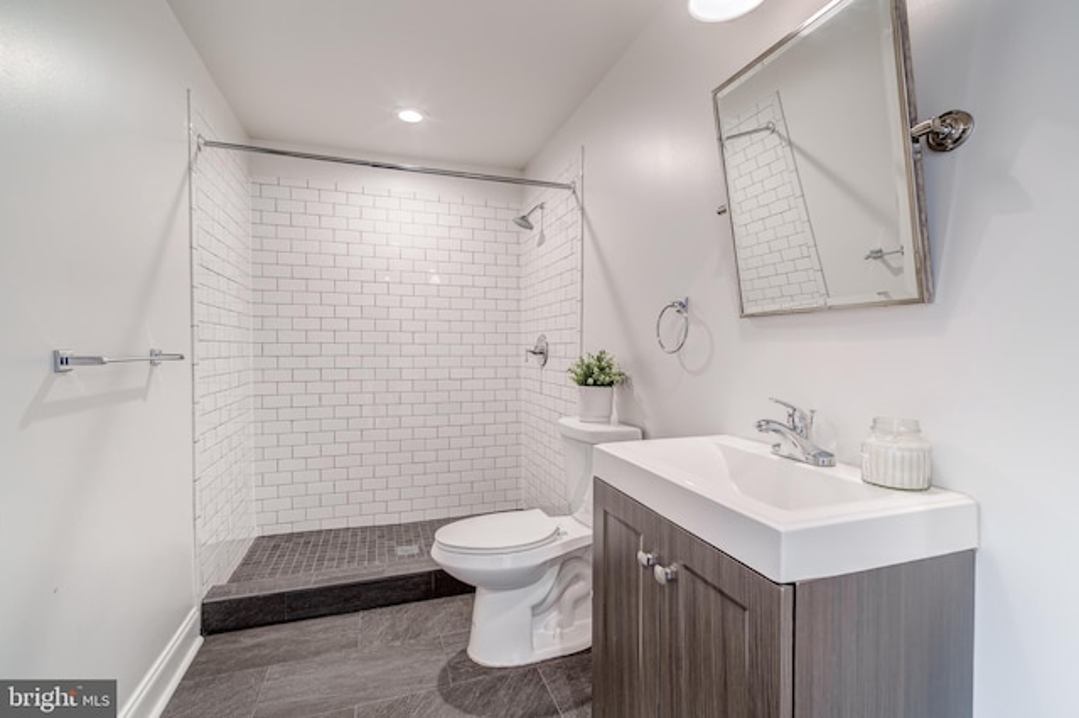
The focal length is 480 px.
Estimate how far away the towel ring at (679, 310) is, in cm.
177.9
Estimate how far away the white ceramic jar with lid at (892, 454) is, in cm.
99.3
